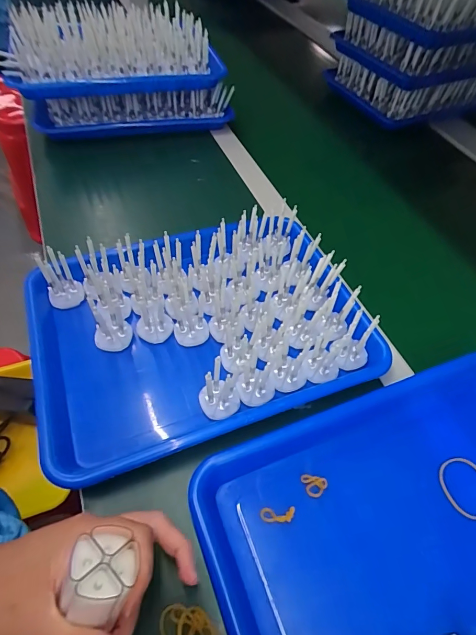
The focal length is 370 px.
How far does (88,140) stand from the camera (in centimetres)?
59.8

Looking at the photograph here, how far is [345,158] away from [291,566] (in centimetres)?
74.6

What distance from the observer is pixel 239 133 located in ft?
2.171

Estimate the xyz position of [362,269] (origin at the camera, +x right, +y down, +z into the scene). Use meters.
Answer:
(0.330, -0.128, 0.979)

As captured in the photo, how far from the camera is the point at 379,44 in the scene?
0.696m

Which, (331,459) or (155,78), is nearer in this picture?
(331,459)

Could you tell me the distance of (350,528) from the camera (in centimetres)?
29.9

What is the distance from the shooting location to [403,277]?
3.087 feet

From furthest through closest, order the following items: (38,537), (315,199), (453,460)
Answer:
1. (315,199)
2. (453,460)
3. (38,537)

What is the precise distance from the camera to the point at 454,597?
0.272 m

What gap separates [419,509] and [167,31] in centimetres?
74.1

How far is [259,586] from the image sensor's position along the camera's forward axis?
0.892 feet

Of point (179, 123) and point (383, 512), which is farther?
point (179, 123)

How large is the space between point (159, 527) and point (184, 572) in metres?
0.031

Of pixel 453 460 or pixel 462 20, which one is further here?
pixel 462 20

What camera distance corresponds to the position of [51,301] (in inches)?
15.66

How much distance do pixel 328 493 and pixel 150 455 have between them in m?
0.152

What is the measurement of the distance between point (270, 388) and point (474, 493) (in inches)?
7.66

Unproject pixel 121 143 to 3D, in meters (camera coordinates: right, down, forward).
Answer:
(-0.193, -0.289, 0.612)

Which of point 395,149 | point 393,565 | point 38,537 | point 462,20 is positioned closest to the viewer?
point 38,537

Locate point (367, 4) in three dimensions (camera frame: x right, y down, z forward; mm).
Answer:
(235, -569, 671)

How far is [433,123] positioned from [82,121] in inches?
25.76

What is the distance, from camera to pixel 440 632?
259mm
